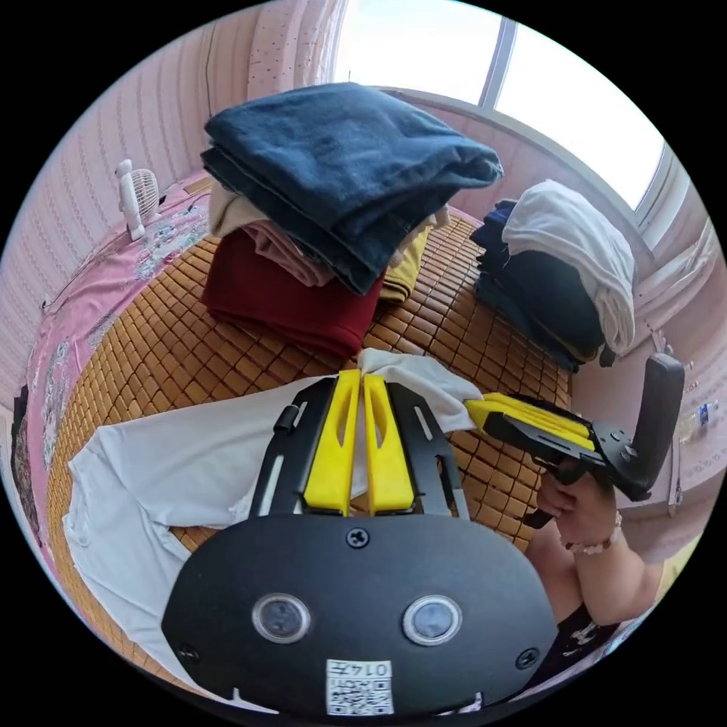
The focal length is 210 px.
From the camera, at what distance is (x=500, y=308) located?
378 mm

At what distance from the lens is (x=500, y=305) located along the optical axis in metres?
0.370

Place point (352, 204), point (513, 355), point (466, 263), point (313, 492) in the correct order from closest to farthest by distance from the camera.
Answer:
point (313, 492) → point (352, 204) → point (513, 355) → point (466, 263)

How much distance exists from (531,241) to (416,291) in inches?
8.71

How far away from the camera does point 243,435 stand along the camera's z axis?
23.9 centimetres

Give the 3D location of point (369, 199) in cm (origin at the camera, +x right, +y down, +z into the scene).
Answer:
(0.3, -14.1, 14.5)

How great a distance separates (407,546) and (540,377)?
1.428 feet

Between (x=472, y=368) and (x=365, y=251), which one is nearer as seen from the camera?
(x=365, y=251)

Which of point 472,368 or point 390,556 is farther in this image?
point 472,368

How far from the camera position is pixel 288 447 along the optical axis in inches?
2.95

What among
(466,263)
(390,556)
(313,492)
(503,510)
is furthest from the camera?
(466,263)

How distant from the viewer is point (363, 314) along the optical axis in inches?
10.54

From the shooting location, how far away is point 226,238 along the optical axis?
0.251 m

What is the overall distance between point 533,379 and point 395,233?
13.83 inches

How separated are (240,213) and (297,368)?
22.6 cm

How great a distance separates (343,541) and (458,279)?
1.583 feet

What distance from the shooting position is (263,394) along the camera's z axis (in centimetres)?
26.4

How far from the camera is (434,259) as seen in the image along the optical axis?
432mm

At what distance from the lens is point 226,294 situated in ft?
0.855

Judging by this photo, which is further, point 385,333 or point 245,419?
point 385,333

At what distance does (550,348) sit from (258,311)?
0.536m

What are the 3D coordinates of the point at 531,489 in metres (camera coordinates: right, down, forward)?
(0.267, 0.193, 0.246)

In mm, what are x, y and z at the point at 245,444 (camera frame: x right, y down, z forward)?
(-152, 95, 235)
